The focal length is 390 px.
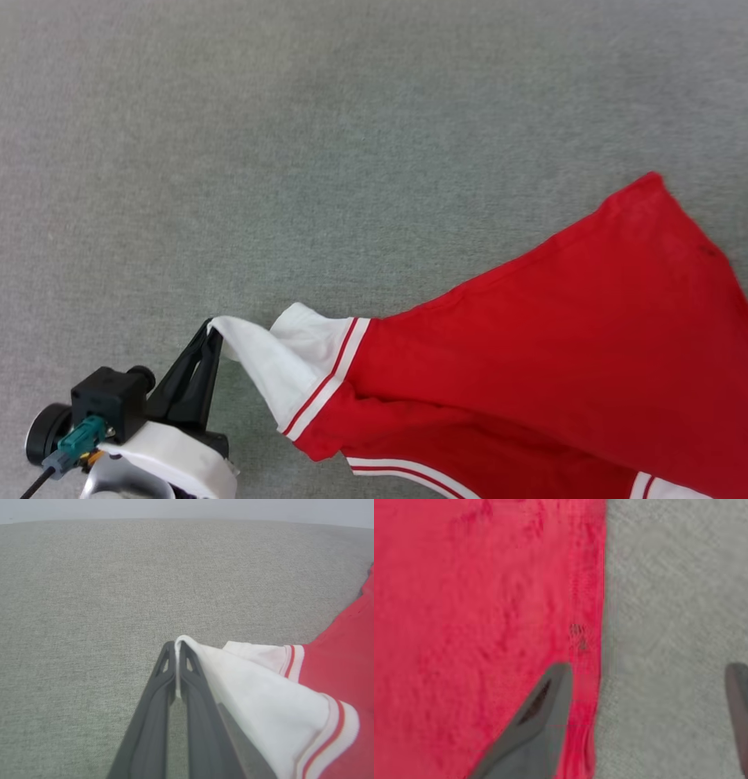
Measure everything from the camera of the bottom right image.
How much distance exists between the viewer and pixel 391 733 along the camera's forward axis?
0.676 feet

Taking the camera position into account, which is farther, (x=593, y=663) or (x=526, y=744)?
(x=593, y=663)

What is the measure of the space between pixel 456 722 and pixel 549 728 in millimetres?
127

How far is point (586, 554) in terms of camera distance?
186 mm

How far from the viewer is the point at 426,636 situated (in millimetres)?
199

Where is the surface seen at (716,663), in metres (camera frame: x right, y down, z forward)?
(0.079, 0.012, 0.187)

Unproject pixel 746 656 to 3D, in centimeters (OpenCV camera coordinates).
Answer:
(9.5, 0.9, 18.6)

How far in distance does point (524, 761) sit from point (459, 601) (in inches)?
5.16

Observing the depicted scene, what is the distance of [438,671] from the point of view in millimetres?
200

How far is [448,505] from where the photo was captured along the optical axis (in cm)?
19.1

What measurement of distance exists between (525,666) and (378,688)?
0.07m

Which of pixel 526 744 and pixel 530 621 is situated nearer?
pixel 526 744

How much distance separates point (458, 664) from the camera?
0.652 feet

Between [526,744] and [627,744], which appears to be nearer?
[526,744]

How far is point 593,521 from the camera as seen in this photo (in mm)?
184

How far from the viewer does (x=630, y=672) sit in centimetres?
19.1

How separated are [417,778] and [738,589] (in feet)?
0.61

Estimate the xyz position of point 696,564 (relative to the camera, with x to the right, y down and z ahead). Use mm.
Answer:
(66, -37, 183)

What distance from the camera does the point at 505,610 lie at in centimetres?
19.3

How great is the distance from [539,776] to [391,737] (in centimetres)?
14.9

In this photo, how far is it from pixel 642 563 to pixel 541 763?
0.421ft
